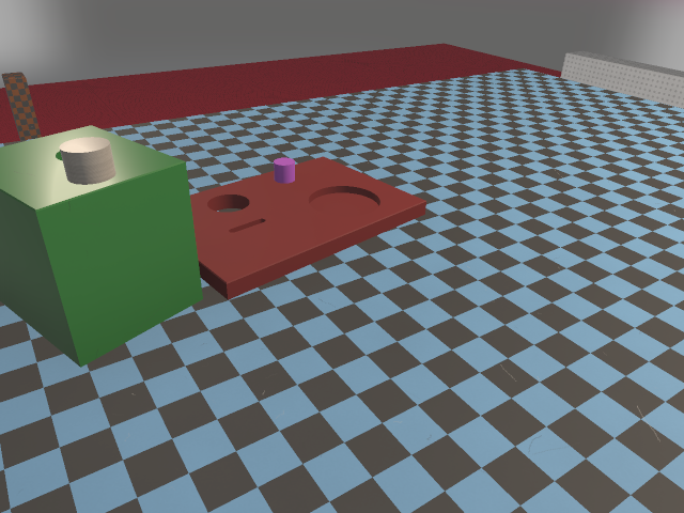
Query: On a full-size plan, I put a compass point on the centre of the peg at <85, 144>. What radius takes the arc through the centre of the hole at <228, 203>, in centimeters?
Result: approximately 10.7cm
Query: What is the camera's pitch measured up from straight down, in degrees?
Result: approximately 59 degrees
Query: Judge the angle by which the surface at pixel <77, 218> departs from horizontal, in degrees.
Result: approximately 90 degrees
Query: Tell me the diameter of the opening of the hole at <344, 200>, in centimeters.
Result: approximately 4.4cm
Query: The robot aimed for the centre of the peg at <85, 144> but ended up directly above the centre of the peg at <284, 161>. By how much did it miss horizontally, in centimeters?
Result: approximately 15.2cm
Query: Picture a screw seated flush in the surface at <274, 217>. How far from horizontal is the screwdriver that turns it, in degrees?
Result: approximately 90 degrees
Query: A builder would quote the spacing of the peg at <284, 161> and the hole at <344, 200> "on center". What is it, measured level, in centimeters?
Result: approximately 5.0cm
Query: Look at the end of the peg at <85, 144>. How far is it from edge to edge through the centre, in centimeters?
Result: approximately 1.7cm
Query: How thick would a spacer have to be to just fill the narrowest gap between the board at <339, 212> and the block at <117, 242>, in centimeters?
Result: approximately 0.8cm
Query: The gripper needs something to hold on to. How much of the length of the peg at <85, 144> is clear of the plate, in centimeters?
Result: approximately 1.2cm
